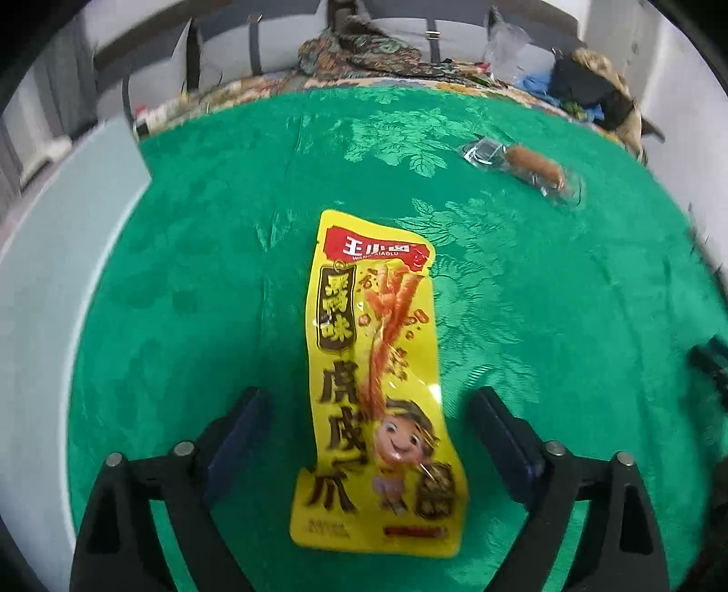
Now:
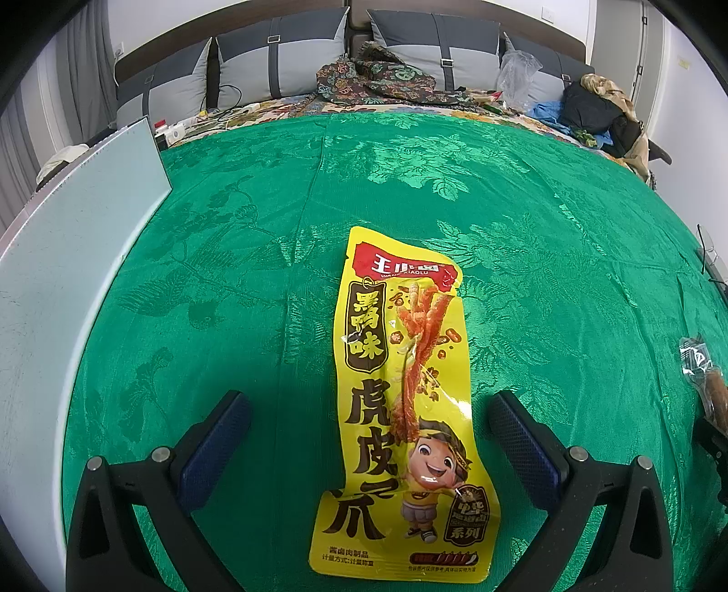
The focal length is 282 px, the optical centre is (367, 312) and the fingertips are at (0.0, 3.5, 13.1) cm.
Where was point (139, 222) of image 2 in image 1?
[121, 214]
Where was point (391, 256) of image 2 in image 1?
[363, 238]
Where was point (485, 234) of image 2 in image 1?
[460, 211]
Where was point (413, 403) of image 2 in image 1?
[380, 383]
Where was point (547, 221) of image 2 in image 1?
[527, 197]
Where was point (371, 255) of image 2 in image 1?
[342, 238]
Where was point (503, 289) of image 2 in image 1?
[476, 267]
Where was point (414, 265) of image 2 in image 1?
[385, 246]
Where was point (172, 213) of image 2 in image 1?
[153, 204]
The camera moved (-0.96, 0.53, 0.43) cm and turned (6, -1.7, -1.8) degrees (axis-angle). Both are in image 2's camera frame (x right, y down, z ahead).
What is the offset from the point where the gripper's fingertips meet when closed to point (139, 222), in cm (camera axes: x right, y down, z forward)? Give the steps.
Match in image 1: (121, 214)
Lens distortion: too large to triangulate
Estimated depth ≈ 18.9 cm
Right of the camera ≈ -21.5 cm
Down from the camera ≈ -8.5 cm
From the fingertips = (right, down, depth) - fingertips = (-21.5, -8.5, 18.9) - (0.0, 3.5, 13.1) = (-21.5, -12.0, 5.8) cm
Would closing now pinch that exact spot? no
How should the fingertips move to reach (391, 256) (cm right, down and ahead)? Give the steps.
Match in image 1: (363, 238)
Lens distortion: small
With the camera's turn undone = (363, 238) rotated by (-6, 1.7, 1.8) degrees = (373, 269)
Shift in x = 373 - 391 = -18 px
Pixels from centre = 373 - 367 = 6 px
Depth = (focal length × move right - pixels from centre × move ahead) / shift = (282 × (-0.96) - 6 × 0.43) / (-18) = (-270.72 - 2.58) / (-18) = -273.3 / (-18) = 15.2 cm
Right of the camera = (x - centre x) × depth / focal length = (391 - 367) × 15.2 / 282 = 1.3 cm
Down from the camera = (y - centre y) × depth / focal length = (256 - 312) × 15.2 / 282 = -3.0 cm
From the fingertips = (right, down, depth) - fingertips = (1.3, -3.0, 15.2) - (0.0, 3.5, 13.1) = (1.3, -6.5, 2.1) cm
Would closing now pinch that exact spot? no
